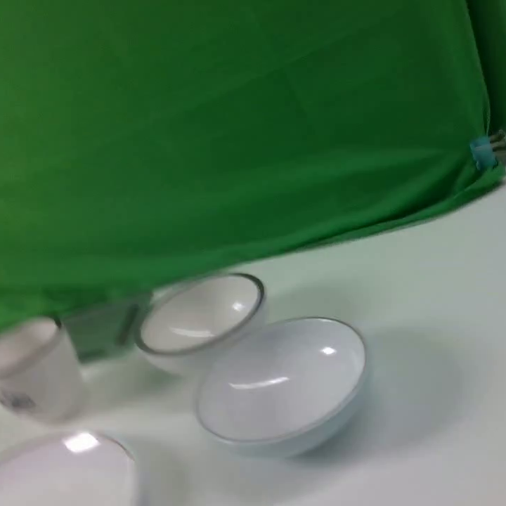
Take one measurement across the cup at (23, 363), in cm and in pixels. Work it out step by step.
Real size ≈ 8.7 cm
Edges: (8, 328), (49, 422)
Size in the image = sqrt((49 - 8)^2 + (422 - 328)^2) = 103 px
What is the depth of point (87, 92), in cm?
60.6
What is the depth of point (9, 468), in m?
0.479
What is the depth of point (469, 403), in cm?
43.7
